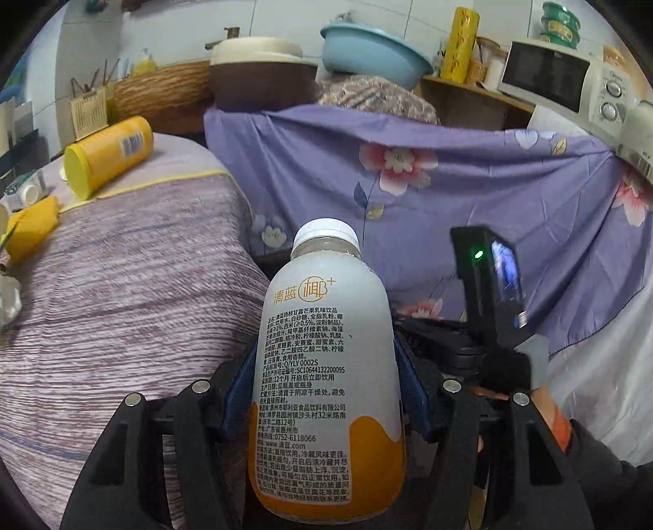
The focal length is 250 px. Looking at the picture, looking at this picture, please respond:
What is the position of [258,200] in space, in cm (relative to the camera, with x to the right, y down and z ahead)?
(-16.7, -17.7, 57.5)

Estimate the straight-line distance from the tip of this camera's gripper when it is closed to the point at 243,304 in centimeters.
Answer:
5.2

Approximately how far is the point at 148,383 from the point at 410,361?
0.379 feet

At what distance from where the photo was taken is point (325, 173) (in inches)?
19.98

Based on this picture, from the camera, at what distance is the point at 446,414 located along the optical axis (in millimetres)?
64

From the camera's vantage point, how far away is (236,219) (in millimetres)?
185

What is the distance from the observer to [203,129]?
448 millimetres

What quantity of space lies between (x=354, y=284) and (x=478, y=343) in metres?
0.097

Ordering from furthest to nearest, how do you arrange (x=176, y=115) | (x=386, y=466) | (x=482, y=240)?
(x=176, y=115)
(x=482, y=240)
(x=386, y=466)

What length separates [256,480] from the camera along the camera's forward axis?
0.203ft

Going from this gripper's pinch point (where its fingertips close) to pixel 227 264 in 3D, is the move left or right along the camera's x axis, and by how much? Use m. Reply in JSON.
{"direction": "left", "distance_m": 0.061}

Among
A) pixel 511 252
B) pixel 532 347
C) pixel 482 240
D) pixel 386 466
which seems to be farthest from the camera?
pixel 511 252

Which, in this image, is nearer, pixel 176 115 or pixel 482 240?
pixel 482 240

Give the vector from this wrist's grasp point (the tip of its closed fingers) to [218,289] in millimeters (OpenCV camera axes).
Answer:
(-61, -26, 1)

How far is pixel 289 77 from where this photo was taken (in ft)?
1.327

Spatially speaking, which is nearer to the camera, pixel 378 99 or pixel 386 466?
pixel 386 466

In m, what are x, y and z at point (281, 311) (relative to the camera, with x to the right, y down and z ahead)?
(-0.018, 0.015, 0.095)

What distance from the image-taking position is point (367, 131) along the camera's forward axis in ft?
1.351

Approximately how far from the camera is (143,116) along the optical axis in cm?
41.6

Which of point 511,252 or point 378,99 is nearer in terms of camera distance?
point 511,252

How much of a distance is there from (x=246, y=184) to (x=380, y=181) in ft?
1.004

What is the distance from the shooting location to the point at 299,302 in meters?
0.094

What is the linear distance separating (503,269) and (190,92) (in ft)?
2.327

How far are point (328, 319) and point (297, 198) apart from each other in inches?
19.48

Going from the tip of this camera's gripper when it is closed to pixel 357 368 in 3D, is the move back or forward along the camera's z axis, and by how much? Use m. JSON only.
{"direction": "back", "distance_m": 0.052}

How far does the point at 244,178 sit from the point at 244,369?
539 mm

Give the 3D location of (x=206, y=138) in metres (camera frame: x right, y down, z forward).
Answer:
(-0.271, -0.301, 0.453)
